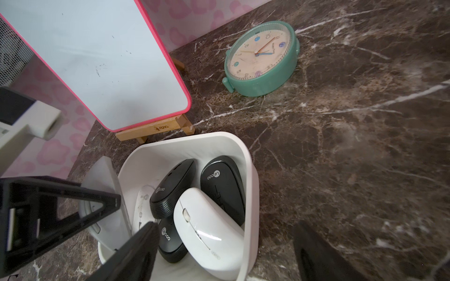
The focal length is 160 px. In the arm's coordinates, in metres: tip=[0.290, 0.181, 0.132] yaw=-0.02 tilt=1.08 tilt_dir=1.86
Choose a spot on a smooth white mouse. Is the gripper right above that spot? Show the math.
Smooth white mouse: at (211, 234)
Where the gripper would land: (274, 236)
Gap right in the picture ~ -0.055 m
Gap up in the picture ~ 0.000 m
Picture right, in the arm's axes = (cos(yaw), sin(yaw)) = (cos(-0.02), sin(-0.02)) = (1.000, -0.020)
Picture up, in the arm's axes = (-sin(yaw), cos(yaw)) = (0.020, 1.000)
Move = gap right * picture right + gap up * picture up = -0.055 * (1.000, -0.020) + 0.000 * (0.020, 1.000) = (-0.055, 0.001) m
Goal = tip + move = (0.290, 0.181) + (-0.055, 0.001) = (0.235, 0.182) m
Distance to move = sqrt((-0.055)**2 + 0.001**2) = 0.055 m
Lined up (within 0.02 m)? 0.055 >= 0.02, so no
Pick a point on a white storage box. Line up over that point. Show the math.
White storage box: at (155, 157)
Where the gripper would land: (274, 236)
Gap right in the picture ~ -0.190 m
Gap up in the picture ~ 0.119 m
Picture right, in the arm's axes = (cos(yaw), sin(yaw)) = (cos(-0.02), sin(-0.02)) = (1.000, -0.020)
Picture up, in the arm's axes = (-sin(yaw), cos(yaw)) = (0.020, 1.000)
Move = gap right * picture right + gap up * picture up = -0.190 * (1.000, -0.020) + 0.119 * (0.020, 1.000) = (-0.188, 0.123) m
Goal = tip + move = (0.290, 0.181) + (-0.188, 0.123) = (0.102, 0.304) m
Distance to move = sqrt((-0.188)**2 + 0.123**2) = 0.225 m
Lined up already (within 0.02 m)? 0.225 >= 0.02, so no
